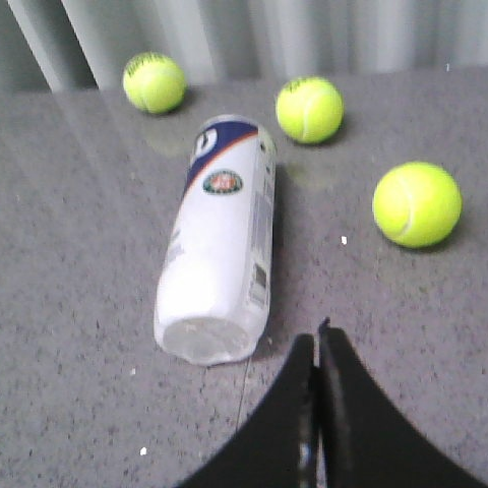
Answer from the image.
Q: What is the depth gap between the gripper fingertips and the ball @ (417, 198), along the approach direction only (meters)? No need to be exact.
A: 0.25
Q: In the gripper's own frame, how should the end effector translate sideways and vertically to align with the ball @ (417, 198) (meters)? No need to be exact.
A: 0.07 to the right, then 0.03 down
